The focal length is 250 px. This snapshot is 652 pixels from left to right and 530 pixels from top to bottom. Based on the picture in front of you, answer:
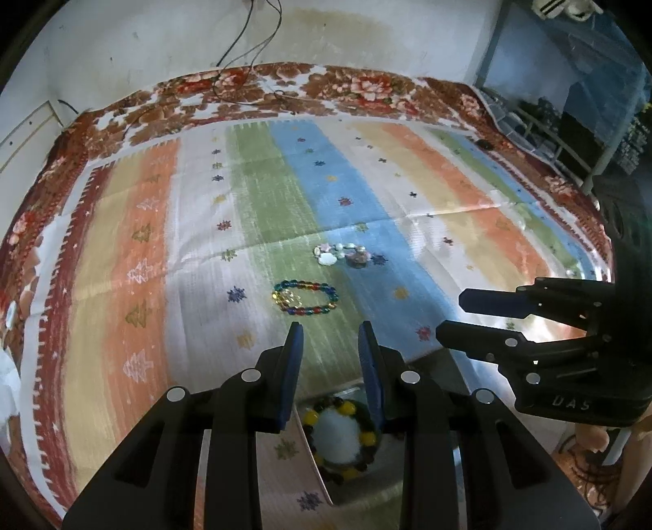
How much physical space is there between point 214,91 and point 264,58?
270 millimetres

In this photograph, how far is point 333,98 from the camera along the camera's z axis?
0.718m

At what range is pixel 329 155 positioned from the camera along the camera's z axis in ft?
1.553

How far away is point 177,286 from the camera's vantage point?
0.261 metres

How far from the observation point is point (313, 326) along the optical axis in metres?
0.267

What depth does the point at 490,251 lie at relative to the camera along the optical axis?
0.384m

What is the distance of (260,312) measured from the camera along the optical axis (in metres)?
0.265

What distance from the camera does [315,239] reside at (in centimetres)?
33.6

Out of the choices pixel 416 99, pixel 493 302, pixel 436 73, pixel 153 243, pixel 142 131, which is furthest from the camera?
pixel 436 73

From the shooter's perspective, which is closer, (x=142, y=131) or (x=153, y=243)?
(x=153, y=243)

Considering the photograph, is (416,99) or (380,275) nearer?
(380,275)

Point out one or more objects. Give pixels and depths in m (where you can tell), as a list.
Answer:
- pale shell bracelet (342, 254)
- small open box (350, 485)
- yellow-and-dark bead bracelet (340, 436)
- multicoloured bead bracelet (306, 297)
- striped cloth (122, 285): 0.245 m
- metal rack (558, 144)

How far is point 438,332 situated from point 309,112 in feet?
2.286

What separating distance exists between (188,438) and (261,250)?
0.907ft

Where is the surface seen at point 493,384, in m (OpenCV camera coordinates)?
(0.200, 0.141, 0.236)

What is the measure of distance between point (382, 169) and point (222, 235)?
13.06 inches

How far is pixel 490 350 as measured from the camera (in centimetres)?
10.4

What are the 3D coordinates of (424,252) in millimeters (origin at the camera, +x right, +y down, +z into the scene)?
(140, -24, 353)
